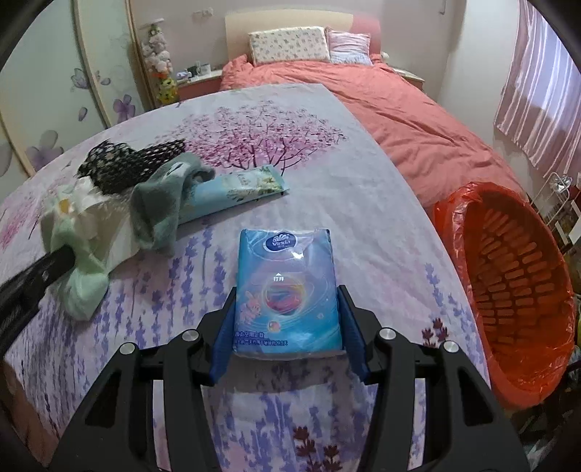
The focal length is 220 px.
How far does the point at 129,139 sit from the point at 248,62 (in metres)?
1.701

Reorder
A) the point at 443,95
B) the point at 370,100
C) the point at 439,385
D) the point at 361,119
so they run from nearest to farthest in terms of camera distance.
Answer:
the point at 439,385 < the point at 361,119 < the point at 370,100 < the point at 443,95

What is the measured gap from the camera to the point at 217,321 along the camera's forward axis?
0.278ft

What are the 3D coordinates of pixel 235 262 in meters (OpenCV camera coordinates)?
(-0.035, 0.016, 0.138)

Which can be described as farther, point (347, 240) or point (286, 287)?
point (347, 240)

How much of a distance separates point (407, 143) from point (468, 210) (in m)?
0.632

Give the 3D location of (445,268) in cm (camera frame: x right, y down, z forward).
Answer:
(10.9, 2.2, 13.0)

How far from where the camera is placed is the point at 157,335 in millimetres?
109

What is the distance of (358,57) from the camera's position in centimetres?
144.7

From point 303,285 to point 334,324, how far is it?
0.078 ft

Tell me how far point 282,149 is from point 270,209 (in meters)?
0.080

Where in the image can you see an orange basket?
(516, 269)

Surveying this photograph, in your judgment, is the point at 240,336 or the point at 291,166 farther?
the point at 291,166

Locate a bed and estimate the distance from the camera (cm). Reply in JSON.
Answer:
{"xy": [399, 109], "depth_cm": 90.5}

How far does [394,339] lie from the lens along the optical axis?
7.0cm

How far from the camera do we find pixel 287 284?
0.105 metres

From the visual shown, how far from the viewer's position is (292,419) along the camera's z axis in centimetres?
8.5

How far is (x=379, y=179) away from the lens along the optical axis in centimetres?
18.1

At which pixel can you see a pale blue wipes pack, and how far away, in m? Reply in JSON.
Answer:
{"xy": [236, 189], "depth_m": 0.158}

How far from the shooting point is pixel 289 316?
96 mm

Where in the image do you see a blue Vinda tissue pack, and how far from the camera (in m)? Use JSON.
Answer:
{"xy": [287, 291], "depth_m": 0.103}
